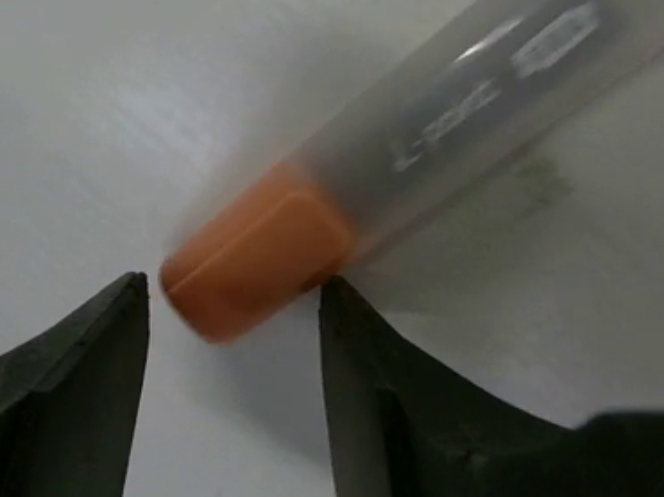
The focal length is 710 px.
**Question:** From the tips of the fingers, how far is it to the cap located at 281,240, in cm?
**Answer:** From the end effector fingertips to the cap located at 281,240 it is 3.0 centimeters.

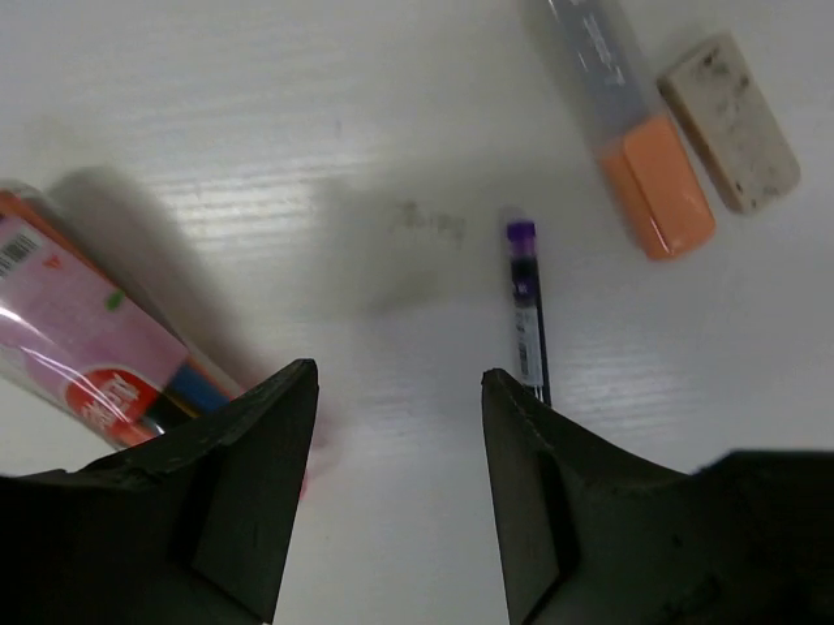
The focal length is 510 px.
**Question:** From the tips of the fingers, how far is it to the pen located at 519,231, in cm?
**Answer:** From the end effector fingertips to the pen located at 519,231 it is 6.4 centimeters.

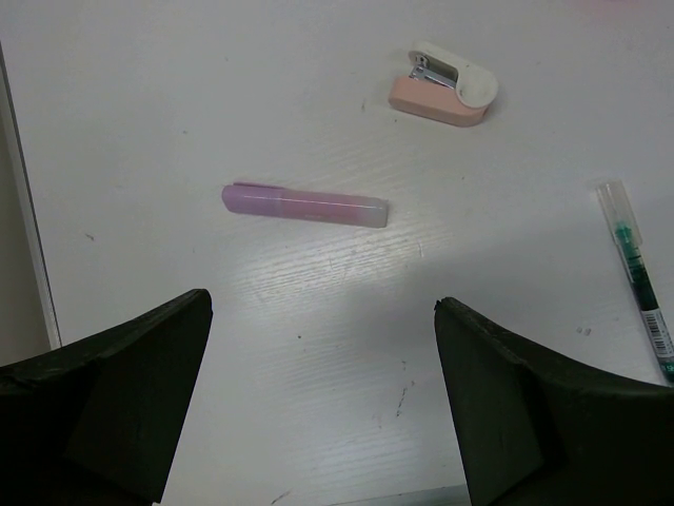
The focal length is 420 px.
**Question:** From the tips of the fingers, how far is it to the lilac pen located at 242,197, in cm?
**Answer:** From the end effector fingertips to the lilac pen located at 242,197 it is 16.8 centimeters.

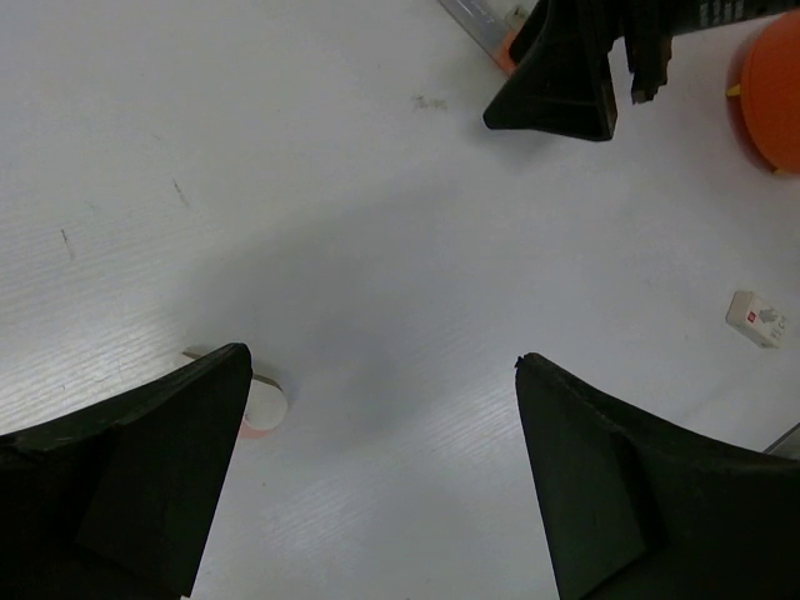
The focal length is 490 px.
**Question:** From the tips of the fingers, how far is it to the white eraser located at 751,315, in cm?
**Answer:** From the end effector fingertips to the white eraser located at 751,315 it is 41.7 centimeters.

